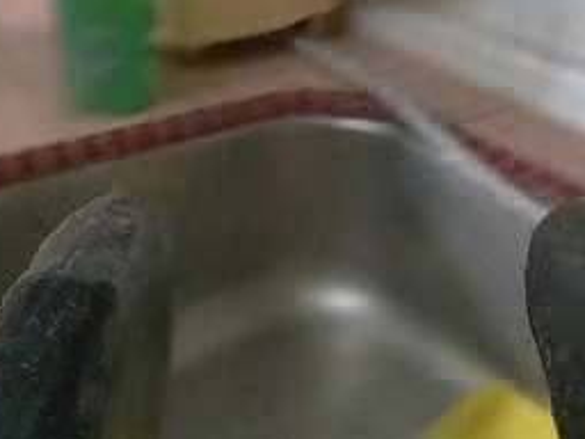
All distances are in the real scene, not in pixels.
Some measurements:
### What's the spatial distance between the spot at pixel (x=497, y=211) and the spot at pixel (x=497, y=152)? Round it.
4 centimetres

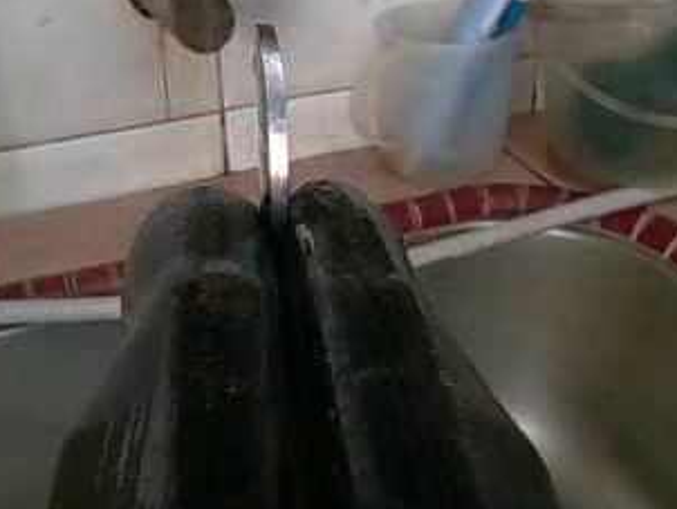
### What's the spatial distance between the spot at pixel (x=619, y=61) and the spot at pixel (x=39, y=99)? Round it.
27 centimetres

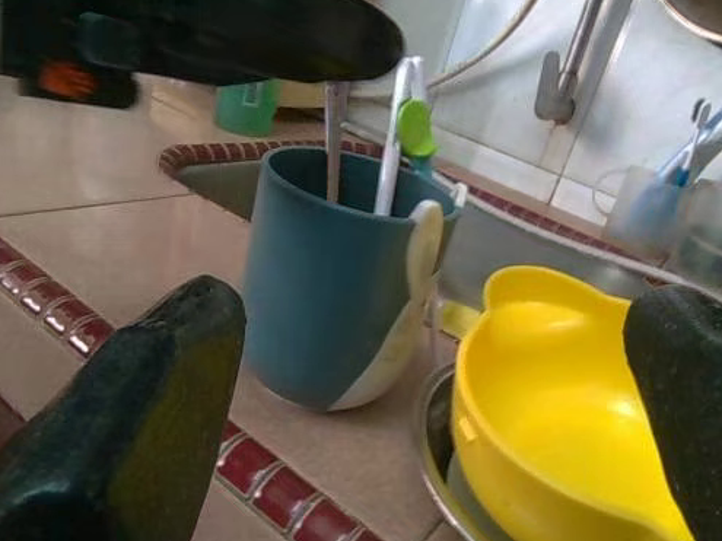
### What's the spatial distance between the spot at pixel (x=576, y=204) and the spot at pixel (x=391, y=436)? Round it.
51 centimetres

